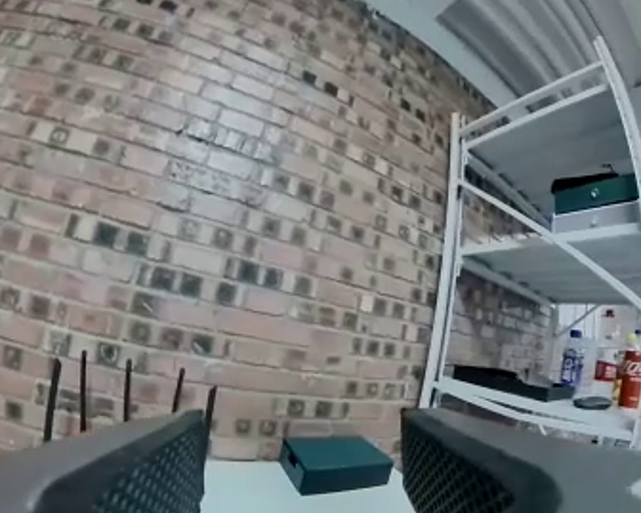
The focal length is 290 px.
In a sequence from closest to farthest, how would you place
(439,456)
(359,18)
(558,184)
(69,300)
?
(439,456) → (69,300) → (558,184) → (359,18)

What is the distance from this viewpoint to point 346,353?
743 millimetres

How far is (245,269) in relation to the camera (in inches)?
25.50

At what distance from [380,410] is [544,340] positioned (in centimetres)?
118.1

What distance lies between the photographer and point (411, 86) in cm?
100.6

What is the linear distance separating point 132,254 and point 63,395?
0.337 meters

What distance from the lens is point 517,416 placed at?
537 millimetres

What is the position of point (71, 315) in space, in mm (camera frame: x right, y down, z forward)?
(-504, 113, 465)

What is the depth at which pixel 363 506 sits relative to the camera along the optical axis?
18.78 inches

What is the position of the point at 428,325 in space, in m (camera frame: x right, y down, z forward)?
(0.352, 0.221, 0.895)

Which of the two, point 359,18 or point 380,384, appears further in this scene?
point 359,18

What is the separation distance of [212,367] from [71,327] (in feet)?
1.025

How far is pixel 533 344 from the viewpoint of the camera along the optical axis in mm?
1245

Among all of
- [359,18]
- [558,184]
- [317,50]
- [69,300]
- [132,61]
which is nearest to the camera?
[69,300]

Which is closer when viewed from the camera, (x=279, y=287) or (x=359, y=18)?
(x=279, y=287)

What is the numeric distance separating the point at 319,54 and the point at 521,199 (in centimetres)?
107.8

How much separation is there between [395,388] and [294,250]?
0.514 m

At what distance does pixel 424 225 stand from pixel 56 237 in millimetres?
1004

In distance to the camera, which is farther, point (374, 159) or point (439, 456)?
point (374, 159)

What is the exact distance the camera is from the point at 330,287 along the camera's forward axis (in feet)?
2.445

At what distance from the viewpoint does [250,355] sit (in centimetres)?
62.8

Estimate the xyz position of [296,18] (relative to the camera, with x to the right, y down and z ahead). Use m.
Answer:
(-0.071, -0.784, 0.804)

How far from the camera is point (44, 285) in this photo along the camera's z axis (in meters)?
0.446
